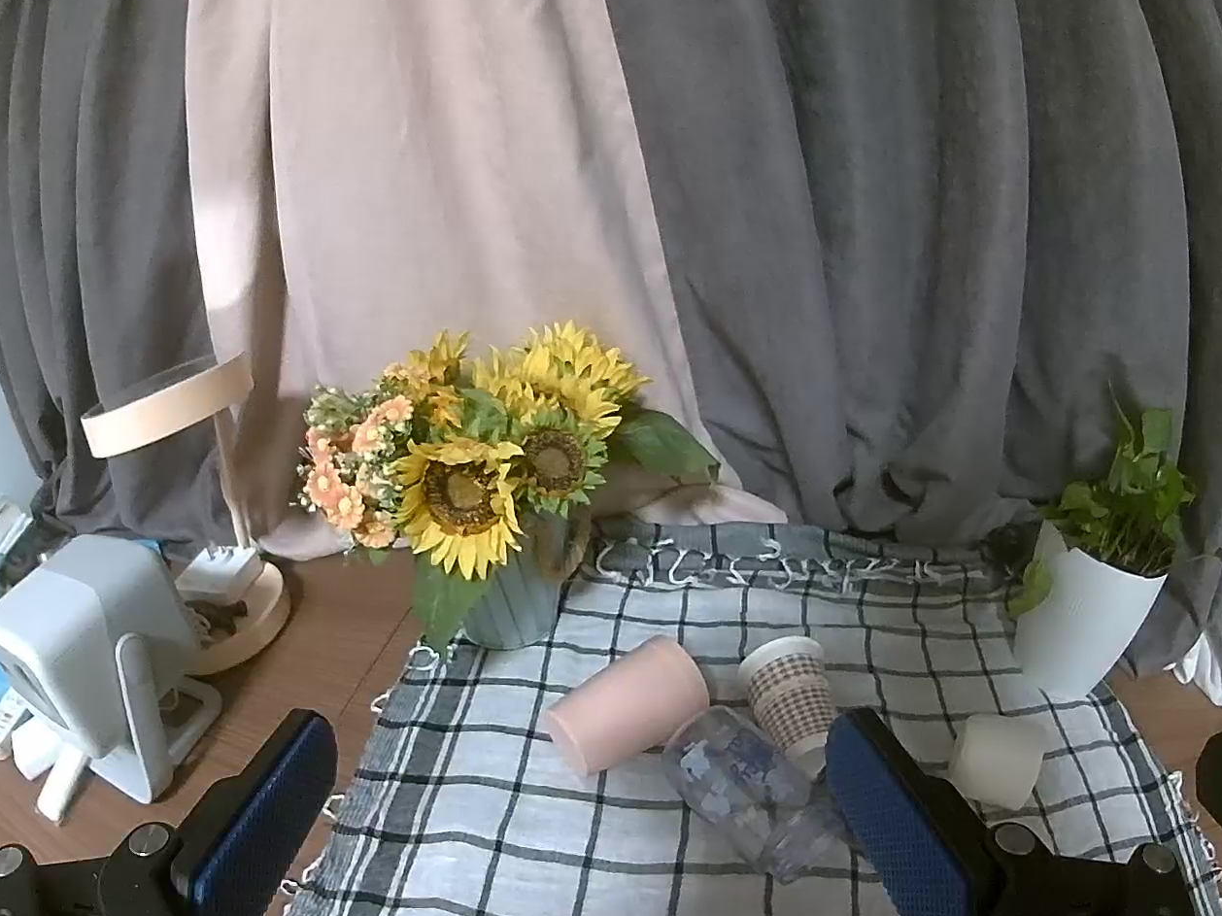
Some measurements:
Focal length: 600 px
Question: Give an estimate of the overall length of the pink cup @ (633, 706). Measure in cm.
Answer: 11.1 centimeters

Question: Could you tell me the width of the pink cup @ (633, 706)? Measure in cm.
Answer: 6.6 centimeters

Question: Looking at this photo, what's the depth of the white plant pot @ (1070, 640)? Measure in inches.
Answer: 15.3 inches

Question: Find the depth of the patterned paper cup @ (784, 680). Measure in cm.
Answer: 41.0 centimeters

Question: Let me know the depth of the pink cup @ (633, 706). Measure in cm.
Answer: 40.3 centimeters

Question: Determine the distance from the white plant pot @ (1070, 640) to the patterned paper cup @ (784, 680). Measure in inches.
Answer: 11.1 inches

